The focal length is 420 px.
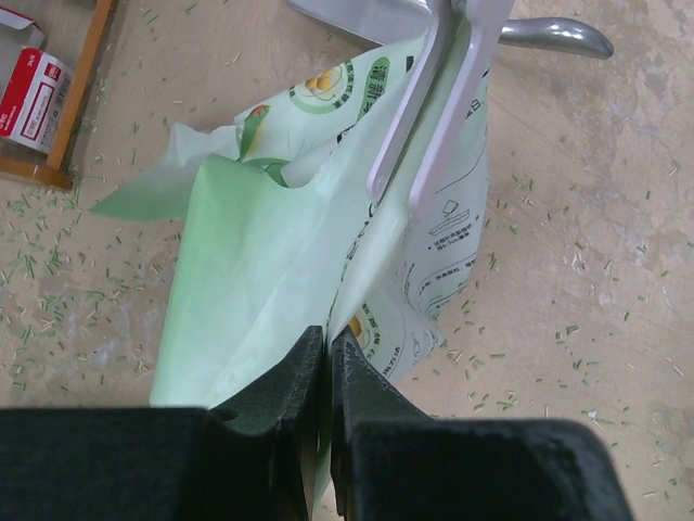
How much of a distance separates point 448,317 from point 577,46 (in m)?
0.20

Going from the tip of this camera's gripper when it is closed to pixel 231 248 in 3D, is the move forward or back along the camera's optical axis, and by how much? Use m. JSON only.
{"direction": "forward", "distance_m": 0.037}

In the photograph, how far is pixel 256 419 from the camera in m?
0.07

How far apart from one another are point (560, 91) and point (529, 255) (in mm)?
129

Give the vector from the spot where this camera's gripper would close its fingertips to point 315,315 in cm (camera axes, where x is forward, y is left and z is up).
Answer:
(0.5, 0.5, 0.6)

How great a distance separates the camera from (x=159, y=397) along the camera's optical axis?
18.5 centimetres

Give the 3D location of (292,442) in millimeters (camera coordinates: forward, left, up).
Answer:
(62, 9, -26)

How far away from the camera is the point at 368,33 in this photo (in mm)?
321

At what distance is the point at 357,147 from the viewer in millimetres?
157

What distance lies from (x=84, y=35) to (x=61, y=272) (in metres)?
0.20

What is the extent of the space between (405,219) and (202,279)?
3.91 inches

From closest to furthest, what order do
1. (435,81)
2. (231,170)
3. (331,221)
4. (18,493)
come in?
(18,493) < (435,81) < (331,221) < (231,170)

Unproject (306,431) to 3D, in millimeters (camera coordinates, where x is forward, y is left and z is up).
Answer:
(82, 9, -33)

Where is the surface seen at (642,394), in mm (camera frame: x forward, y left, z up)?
(297, -207, -93)

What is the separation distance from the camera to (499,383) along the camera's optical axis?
0.996 ft

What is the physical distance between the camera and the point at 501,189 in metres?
0.32

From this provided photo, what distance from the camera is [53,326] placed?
328 millimetres

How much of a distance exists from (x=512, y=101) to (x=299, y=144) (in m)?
0.18

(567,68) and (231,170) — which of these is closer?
(231,170)

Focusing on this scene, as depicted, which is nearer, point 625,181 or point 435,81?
point 435,81

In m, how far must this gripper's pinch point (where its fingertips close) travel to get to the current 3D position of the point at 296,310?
0.02

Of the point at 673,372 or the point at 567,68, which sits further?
the point at 567,68

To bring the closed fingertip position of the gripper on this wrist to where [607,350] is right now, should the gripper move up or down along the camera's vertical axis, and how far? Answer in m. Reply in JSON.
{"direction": "down", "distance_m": 0.037}

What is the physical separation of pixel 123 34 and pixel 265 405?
385 millimetres

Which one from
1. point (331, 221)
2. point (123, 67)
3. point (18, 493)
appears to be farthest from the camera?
point (123, 67)

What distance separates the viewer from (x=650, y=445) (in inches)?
11.56

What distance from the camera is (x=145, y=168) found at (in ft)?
1.10
